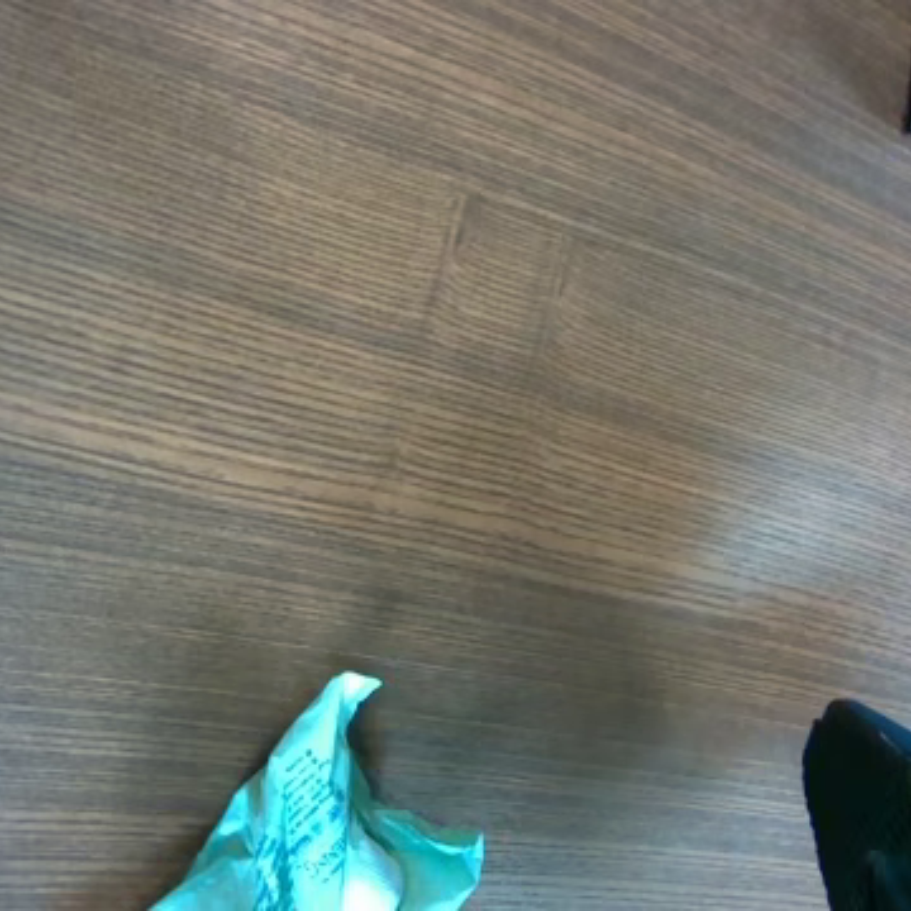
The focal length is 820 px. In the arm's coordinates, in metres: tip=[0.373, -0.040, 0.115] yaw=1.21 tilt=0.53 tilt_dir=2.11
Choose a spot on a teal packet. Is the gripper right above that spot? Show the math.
Teal packet: pixel (312, 849)
Where the gripper would land: (231, 563)
Error right in the image ≈ 0.012 m
Error up in the image ≈ -0.061 m
Image right, in the arm's axes = (cos(yaw), sin(yaw)) = (cos(1.21), sin(1.21)) = (0.353, 0.936)
Image up, in the arm's axes = (-sin(yaw), cos(yaw)) = (-0.936, 0.353)
Move = error right × image right + error up × image up = 0.012 × (0.353, 0.936) + (-0.061) × (-0.936, 0.353) = (0.061, -0.010) m
Target = tip + move = (0.373, -0.040) + (0.061, -0.010) = (0.434, -0.050) m
Distance to move = √(0.061² + (-0.010)²) = 0.062 m
Lined up (within 0.02 m)? 0.062 ≥ 0.02, so no
